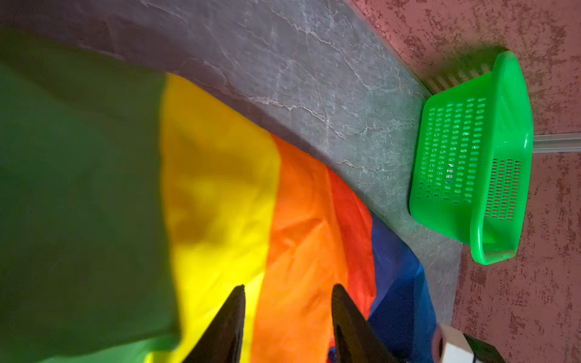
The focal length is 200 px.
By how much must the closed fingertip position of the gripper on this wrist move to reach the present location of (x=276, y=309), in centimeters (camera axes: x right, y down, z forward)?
(-0.8, 3.2, 4.6)

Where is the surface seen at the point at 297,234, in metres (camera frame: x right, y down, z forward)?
(0.006, 0.036, 0.145)

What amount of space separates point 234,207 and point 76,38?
0.114 meters

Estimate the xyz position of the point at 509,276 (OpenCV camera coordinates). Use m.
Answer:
(0.553, 0.226, 0.509)

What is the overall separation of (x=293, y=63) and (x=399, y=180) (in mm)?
233

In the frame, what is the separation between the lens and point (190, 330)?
0.352 ft

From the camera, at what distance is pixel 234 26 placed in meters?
0.152

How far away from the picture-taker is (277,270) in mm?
138

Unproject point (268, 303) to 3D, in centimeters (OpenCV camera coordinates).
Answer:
(-1.3, 7.7, 13.7)

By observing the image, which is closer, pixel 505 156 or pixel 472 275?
pixel 505 156

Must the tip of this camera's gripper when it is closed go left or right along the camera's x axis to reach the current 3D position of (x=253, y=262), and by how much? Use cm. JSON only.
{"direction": "left", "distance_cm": 2.1}

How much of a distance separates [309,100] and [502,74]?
0.244 m

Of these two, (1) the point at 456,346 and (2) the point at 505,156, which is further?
(2) the point at 505,156

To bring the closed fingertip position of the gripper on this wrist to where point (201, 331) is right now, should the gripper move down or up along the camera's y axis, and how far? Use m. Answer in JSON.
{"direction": "down", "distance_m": 0.025}

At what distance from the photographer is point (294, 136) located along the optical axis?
0.191 m

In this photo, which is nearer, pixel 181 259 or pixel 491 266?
pixel 181 259

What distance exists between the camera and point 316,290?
0.507 feet

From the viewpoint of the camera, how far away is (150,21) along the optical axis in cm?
12.2

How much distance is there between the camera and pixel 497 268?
52.9cm

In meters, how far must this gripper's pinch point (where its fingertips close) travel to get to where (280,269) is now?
0.045

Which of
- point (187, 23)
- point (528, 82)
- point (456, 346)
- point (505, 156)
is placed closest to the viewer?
point (187, 23)

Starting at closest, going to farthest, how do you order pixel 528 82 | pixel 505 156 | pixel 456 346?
pixel 456 346
pixel 528 82
pixel 505 156

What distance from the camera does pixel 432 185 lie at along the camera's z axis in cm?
29.7

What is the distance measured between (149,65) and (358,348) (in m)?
0.166

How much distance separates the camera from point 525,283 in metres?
0.488

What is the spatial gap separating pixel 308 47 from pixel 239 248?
0.582 feet

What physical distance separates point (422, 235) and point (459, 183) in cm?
15.2
